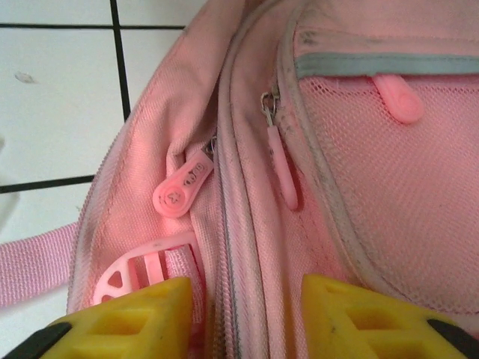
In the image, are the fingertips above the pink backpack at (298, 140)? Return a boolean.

false

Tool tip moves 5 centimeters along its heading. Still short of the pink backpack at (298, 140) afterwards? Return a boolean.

false

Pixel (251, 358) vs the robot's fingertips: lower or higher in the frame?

lower

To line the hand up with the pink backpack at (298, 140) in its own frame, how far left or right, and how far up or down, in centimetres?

right 1.8 centimeters, then up 4.0 centimeters

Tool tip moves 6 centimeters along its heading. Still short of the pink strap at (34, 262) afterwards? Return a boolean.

false

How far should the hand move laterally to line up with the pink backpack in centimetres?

right 1.8 centimeters

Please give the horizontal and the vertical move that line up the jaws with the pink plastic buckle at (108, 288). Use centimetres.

left 3.9 centimeters, then up 0.8 centimeters

